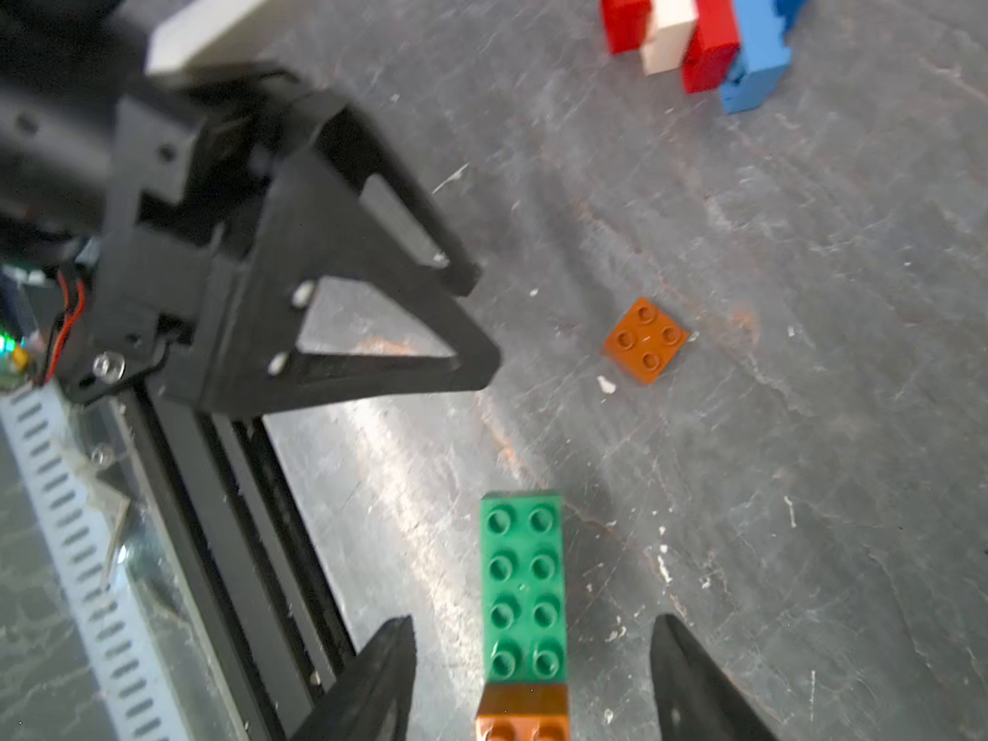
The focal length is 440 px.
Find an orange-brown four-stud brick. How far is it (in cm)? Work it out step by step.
Location: (523, 711)
Edges: (475, 731), (569, 731)
Size in pixels = 569 - 475 = 94 px
True size ≈ 3.1 cm
Distance from the camera = focal length × true size / size in pixels = 440 × 3.1 / 94 = 14.5 cm
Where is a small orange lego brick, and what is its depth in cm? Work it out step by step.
Location: (644, 339)
Edges: (623, 368), (666, 314)
Size in pixels = √((666 - 623)² + (368 - 314)²) = 69 px
True size ≈ 3.4 cm
Distance from the camera = focal length × true size / size in pixels = 440 × 3.4 / 69 = 21.7 cm
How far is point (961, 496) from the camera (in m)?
0.231
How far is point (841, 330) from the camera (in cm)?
24.0
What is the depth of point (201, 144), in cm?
9.4
